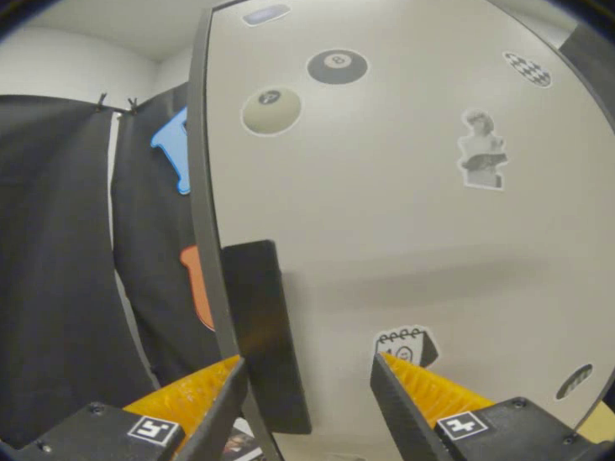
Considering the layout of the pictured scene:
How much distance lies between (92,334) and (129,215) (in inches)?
20.51

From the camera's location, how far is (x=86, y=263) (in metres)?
0.699

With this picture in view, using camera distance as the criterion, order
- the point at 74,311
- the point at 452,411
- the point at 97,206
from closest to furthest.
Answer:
the point at 452,411, the point at 74,311, the point at 97,206

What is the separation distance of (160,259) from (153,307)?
0.662 feet

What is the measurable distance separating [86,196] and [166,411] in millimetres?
1045

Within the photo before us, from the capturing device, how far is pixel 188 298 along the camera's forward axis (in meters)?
0.790

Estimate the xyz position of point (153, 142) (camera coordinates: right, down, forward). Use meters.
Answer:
(-0.608, -0.421, 0.901)

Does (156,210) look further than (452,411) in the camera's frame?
Yes

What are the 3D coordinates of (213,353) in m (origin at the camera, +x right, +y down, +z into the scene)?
(-0.309, 0.458, 0.765)

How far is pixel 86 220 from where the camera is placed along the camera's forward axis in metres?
0.732

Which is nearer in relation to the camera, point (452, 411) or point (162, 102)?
point (452, 411)

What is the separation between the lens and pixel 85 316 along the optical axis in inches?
24.44

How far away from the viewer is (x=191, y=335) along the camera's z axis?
77.6 cm

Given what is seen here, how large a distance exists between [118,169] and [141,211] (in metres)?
0.278

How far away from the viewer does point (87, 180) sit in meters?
0.754

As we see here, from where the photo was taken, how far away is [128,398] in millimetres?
617

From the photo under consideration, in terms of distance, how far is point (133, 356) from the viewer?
73.2 cm
